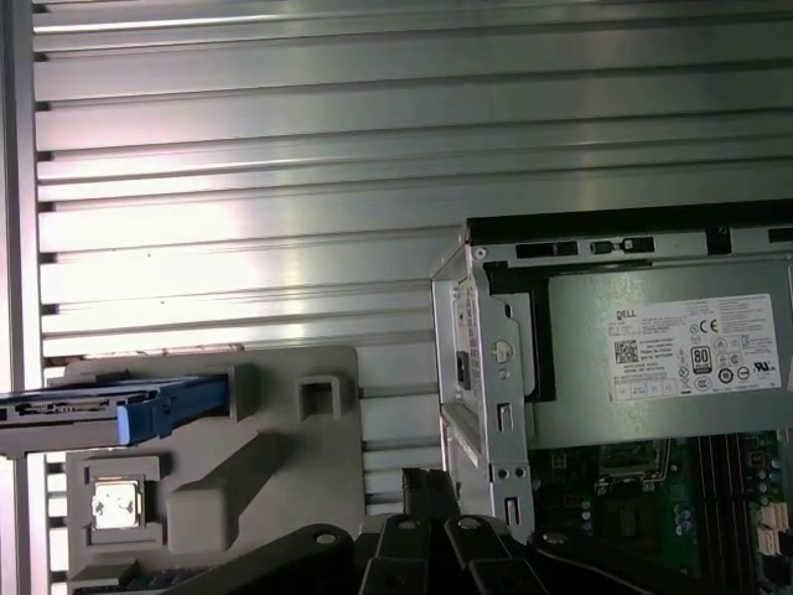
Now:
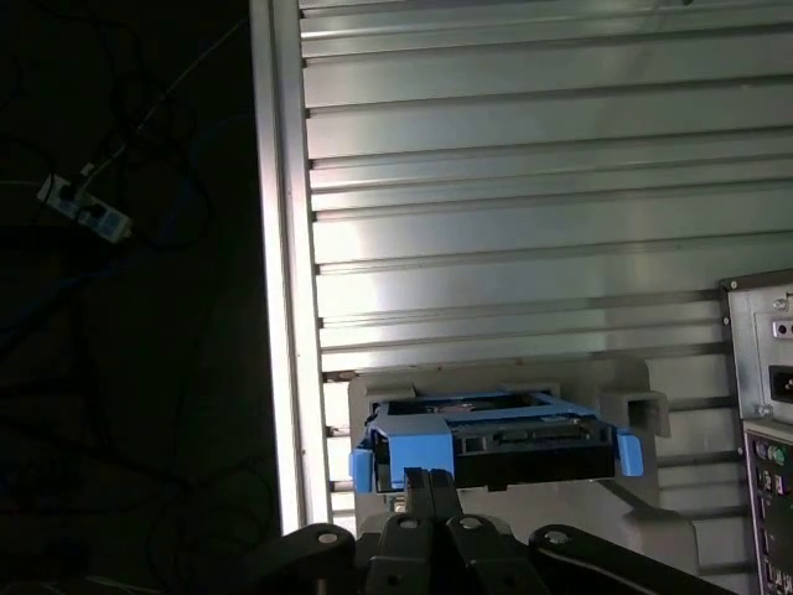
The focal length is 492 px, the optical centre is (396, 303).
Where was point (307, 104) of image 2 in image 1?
[40, 98]
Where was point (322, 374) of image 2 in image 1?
[45, 359]
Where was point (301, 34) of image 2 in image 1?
[34, 28]
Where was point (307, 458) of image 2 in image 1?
hidden
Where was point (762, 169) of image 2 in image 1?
[478, 163]
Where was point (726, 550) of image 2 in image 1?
hidden
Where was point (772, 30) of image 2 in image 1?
[490, 31]
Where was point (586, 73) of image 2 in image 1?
[310, 69]
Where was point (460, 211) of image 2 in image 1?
[182, 202]
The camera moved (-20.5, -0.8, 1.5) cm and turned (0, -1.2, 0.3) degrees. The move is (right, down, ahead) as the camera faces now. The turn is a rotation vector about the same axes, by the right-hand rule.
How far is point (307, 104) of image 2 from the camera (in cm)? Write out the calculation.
In image 1: (40, 98)
Lens distortion: small
Corrected for the turn = (40, 98) rotated by (0, 1.2, -0.3) degrees = (54, 103)
Parallax in x = 54 - 307 = -253 px
Pixels from centre = 54 - 396 = -342 px
Depth = (focal length * move right - pixels from centre * move ahead) / parallax = (492 * (-20.5) - (-342) * 1.5) / (-253) = (-10086 - (-513)) / (-253) = -9573 / (-253) = 37.8 cm
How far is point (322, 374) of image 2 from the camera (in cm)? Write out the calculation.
In image 1: (45, 359)
Lens distortion: small
Corrected for the turn = (45, 359) rotated by (0, 1.2, -0.3) degrees = (61, 360)
Parallax in x = 61 - 322 = -261 px
Pixels from centre = 61 - 396 = -335 px
Depth = (focal length * move right - pixels from centre * move ahead) / parallax = (492 * (-20.5) - (-335) * 1.5) / (-261) = (-10086 - (-502.5)) / (-261) = -9583.5 / (-261) = 36.7 cm
